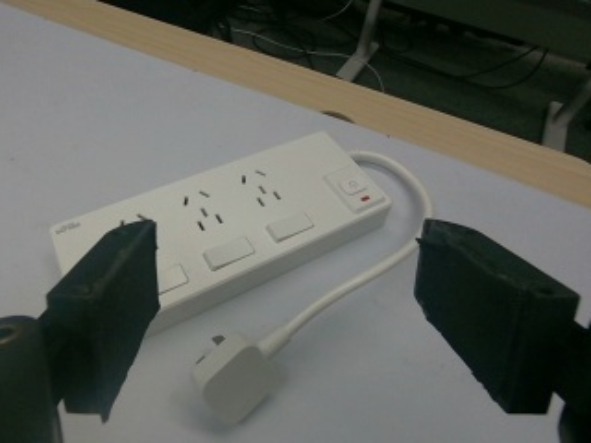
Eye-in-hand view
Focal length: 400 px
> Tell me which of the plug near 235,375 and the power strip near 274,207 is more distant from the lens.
the power strip
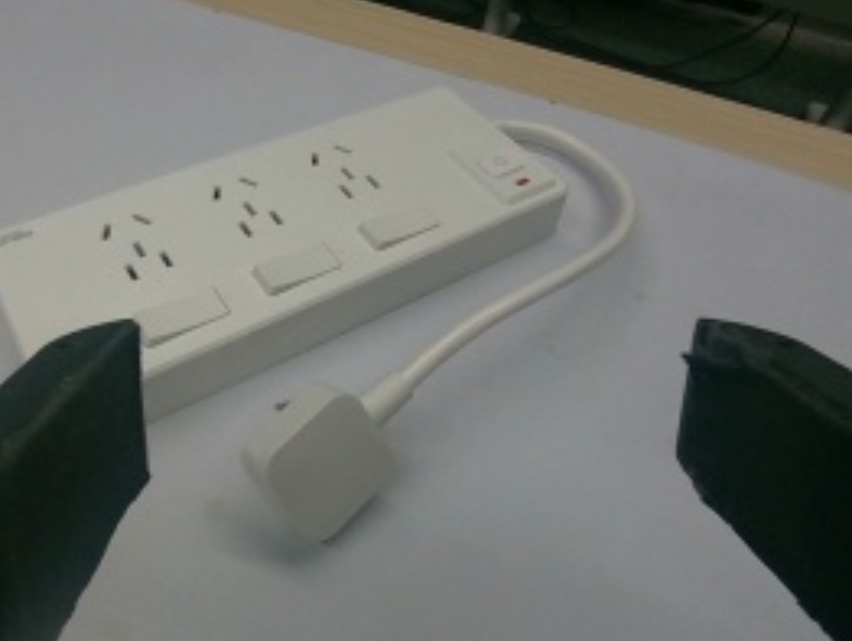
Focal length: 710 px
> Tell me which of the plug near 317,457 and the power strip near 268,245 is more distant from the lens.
the power strip
